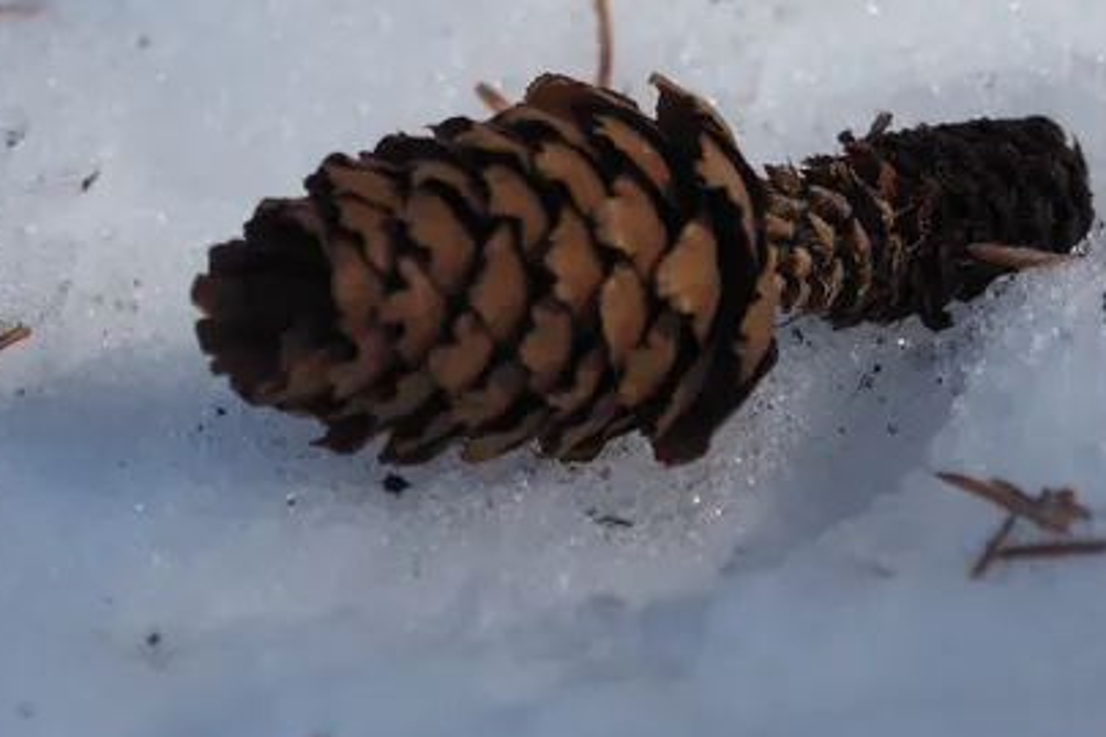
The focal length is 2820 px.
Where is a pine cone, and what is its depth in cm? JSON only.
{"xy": [602, 268], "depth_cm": 23.7}
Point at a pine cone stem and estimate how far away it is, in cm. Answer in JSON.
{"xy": [918, 217], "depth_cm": 25.5}
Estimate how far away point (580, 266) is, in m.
0.236
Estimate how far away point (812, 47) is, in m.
0.285
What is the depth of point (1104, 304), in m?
0.259
